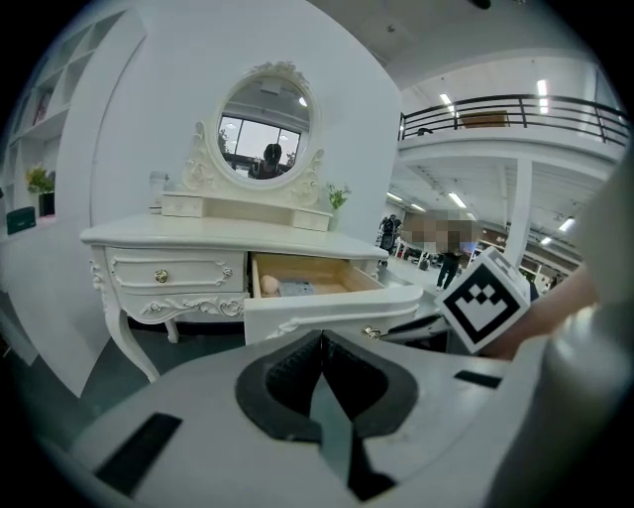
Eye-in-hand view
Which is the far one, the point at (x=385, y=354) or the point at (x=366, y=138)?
Farther: the point at (x=366, y=138)
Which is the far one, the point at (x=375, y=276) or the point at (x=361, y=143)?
Farther: the point at (x=361, y=143)
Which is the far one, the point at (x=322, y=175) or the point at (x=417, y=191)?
Farther: the point at (x=417, y=191)
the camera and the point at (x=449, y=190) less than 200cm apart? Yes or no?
No.
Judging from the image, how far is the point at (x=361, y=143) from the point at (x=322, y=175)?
approx 36.6cm
